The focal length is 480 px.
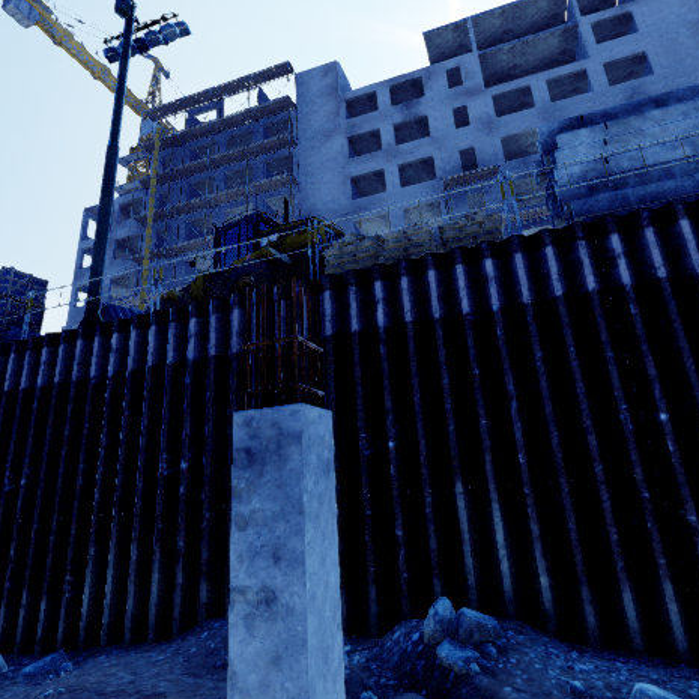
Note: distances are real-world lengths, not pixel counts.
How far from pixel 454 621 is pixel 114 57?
18892 mm

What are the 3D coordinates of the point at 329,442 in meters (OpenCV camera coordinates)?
(-0.16, 0.78, 4.21)

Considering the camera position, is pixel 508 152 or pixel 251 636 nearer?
pixel 251 636

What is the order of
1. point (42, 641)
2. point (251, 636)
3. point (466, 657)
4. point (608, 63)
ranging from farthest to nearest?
1. point (608, 63)
2. point (42, 641)
3. point (466, 657)
4. point (251, 636)

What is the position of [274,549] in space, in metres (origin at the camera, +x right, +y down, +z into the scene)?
(-0.53, 1.41, 3.62)

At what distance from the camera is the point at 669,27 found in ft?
103

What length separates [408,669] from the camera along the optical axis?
6.08m

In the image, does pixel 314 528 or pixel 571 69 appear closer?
pixel 314 528

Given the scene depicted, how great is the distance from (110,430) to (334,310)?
208 inches

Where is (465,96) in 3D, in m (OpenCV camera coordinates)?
(9.18, -20.09, 36.15)

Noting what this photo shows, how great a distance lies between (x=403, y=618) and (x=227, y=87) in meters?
48.4

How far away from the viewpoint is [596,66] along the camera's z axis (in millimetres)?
32818

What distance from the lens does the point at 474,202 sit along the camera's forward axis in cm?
3647

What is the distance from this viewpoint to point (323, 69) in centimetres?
4197

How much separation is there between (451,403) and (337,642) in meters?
4.54

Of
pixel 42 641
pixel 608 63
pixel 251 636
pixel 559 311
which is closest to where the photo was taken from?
pixel 251 636

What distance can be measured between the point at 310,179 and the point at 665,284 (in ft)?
119

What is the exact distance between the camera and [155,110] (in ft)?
153

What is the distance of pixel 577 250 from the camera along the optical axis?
7587mm

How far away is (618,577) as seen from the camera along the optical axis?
6.51 metres

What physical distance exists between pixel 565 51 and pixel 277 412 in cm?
4526

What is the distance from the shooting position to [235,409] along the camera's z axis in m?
9.19

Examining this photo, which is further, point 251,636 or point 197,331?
point 197,331
